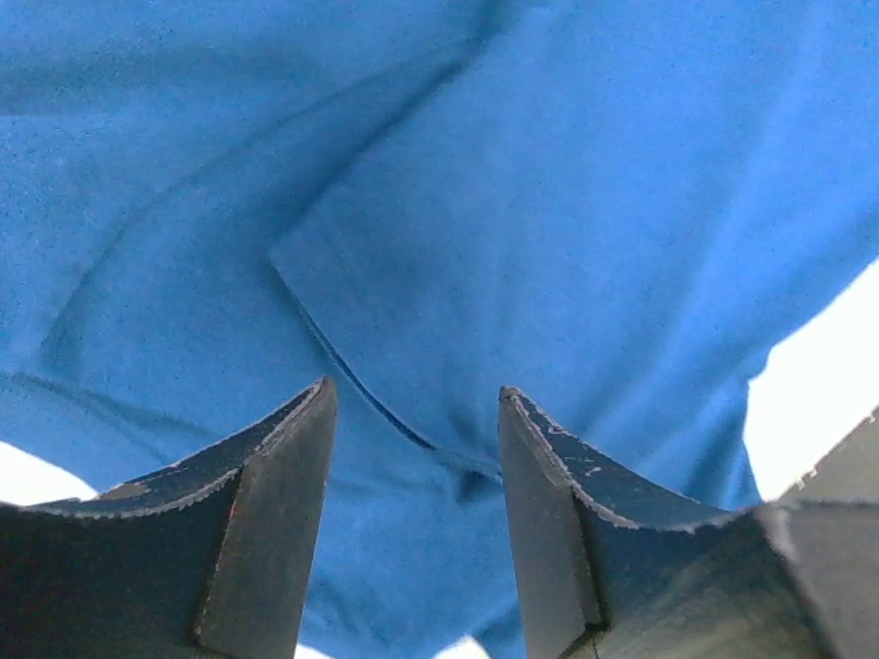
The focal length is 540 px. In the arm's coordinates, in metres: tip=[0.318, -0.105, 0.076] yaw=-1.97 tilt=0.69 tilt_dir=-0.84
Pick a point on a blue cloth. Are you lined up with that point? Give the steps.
Blue cloth: pixel (431, 202)
Where the gripper would land if it went straight down: (368, 337)
Offset right in the picture ≈ 0.025 m
Offset up in the picture ≈ 0.051 m
Picture right, in the arm's axes = (cos(yaw), sin(yaw)) = (cos(-1.97), sin(-1.97)) = (-0.389, -0.921)
Picture up, in the arm's axes = (-sin(yaw), cos(yaw)) = (0.921, -0.389)
Move = offset right × picture right + offset up × picture up = 0.025 × (-0.389, -0.921) + 0.051 × (0.921, -0.389) = (0.037, -0.043) m
Target = tip + move = (0.318, -0.105) + (0.037, -0.043) = (0.355, -0.148) m
Distance to move = √(0.037² + (-0.043)²) = 0.057 m
Lined up (within 0.02 m)? 0.057 ≥ 0.02, so no
